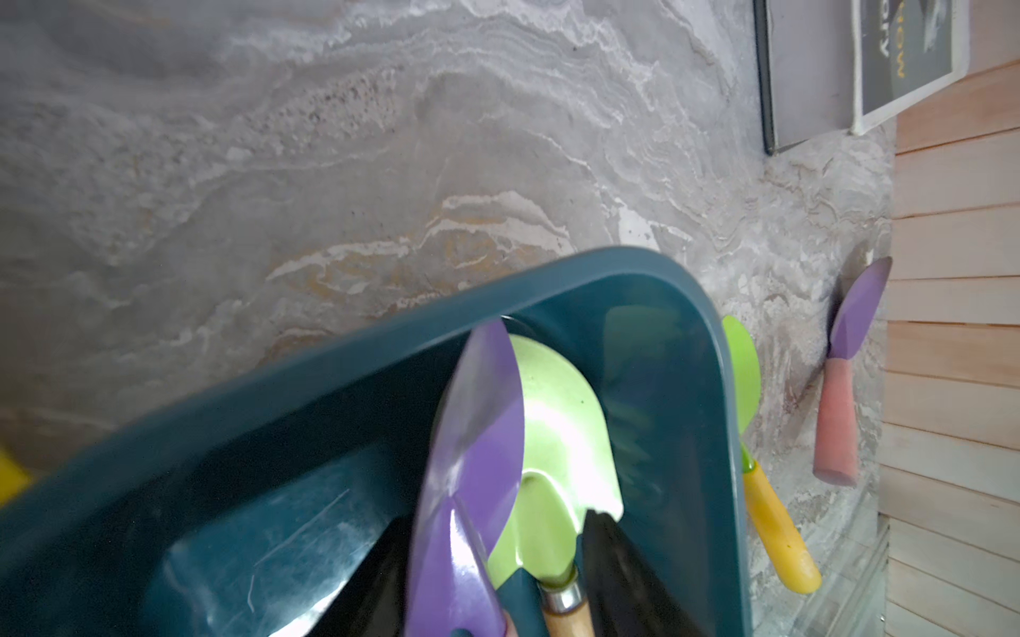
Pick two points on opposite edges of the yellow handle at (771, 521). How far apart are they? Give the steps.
True size: about 9.7 cm
Edges: (746, 472), (809, 593)
Size in the image = sqrt((809 - 746)^2 + (593 - 472)^2) = 136 px
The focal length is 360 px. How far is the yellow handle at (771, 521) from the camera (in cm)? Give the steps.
Distance from the camera = focal length * true size / size in the image = 360 * 9.7 / 136 = 25.7 cm
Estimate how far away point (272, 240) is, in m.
0.098
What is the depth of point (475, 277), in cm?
13.1
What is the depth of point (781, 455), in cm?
29.6
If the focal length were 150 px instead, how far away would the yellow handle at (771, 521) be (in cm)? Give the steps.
Distance from the camera = focal length * true size / size in the image = 150 * 9.7 / 136 = 10.7 cm
